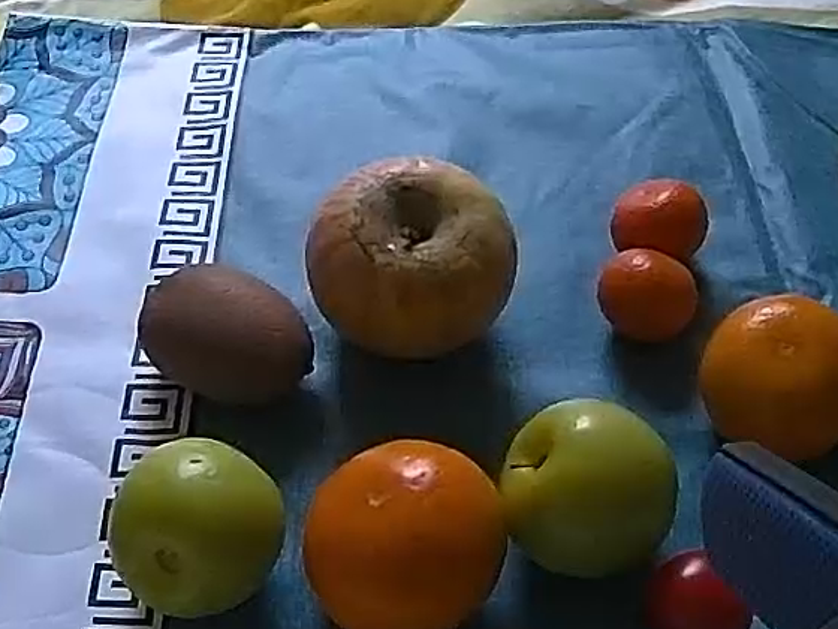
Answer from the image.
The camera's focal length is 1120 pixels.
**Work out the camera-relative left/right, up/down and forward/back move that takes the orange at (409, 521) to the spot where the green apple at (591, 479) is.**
55 millimeters right, 7 millimeters up, 15 millimeters forward

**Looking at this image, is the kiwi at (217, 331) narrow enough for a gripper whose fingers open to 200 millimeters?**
yes

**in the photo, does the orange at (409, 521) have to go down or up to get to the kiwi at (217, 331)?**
up

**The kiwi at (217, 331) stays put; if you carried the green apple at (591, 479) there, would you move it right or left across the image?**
left

